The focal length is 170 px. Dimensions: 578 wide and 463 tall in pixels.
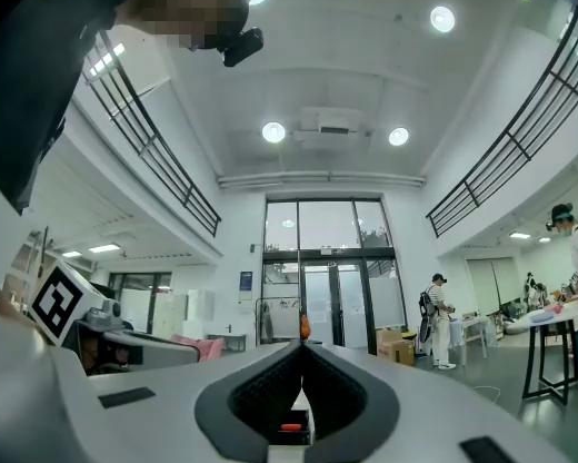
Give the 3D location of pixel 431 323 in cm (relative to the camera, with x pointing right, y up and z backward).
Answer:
(244.2, -149.6, -201.0)

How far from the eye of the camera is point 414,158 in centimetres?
432.6

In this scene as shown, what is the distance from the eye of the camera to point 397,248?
3.81 meters

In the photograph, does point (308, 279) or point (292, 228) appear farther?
point (292, 228)

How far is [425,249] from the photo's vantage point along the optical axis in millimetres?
3642

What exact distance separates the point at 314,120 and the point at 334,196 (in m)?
2.10

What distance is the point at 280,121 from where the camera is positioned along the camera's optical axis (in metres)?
4.06

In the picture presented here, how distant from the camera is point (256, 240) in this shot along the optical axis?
13.540 ft

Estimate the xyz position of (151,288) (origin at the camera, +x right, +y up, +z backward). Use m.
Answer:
(-3.843, -1.431, -3.823)

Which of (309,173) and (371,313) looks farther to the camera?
(309,173)

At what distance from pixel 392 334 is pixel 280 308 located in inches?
99.52

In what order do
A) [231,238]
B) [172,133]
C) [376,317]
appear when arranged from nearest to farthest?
[172,133] → [376,317] → [231,238]

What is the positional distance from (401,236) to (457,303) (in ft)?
7.85

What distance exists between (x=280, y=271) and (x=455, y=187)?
475.6cm

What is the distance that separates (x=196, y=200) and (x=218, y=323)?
268.3cm

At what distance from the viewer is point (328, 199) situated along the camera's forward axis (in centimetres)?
489.3

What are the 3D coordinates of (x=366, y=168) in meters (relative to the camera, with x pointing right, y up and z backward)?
(2.384, 2.045, -4.927)

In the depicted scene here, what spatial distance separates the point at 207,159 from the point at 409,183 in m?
5.73

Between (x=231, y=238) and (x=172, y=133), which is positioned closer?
(x=172, y=133)

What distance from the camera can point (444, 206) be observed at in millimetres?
3464

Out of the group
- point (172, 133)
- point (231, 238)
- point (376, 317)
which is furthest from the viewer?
point (231, 238)

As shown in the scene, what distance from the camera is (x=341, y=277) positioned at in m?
3.81

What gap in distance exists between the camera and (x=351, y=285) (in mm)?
3706
